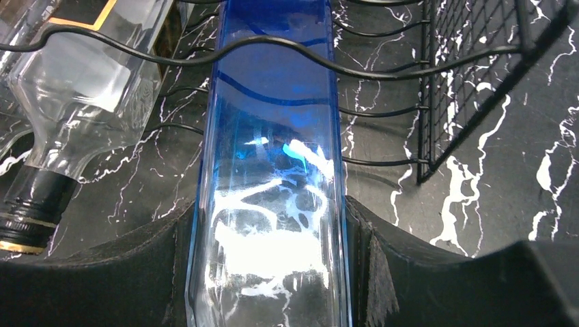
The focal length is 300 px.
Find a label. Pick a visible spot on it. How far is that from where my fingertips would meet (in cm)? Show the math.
Where the fingertips would meet: at (274, 201), depth ≈ 14.9 cm
Label: at (83, 13), depth ≈ 18.5 cm
Ahead = object depth - fingertip depth = 18.5 - 14.9 = 3.6 cm
Right of the fingertips ≈ -12.3 cm
Down from the fingertips ≈ -11.4 cm
Total distance = √(ahead² + right² + down²) = √(3.6² + (-12.3)² + (-11.4)²) = 17.2 cm
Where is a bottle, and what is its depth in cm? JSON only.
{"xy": [85, 88], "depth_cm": 17.8}
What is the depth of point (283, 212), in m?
0.116
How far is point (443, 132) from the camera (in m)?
0.223
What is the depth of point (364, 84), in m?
0.246
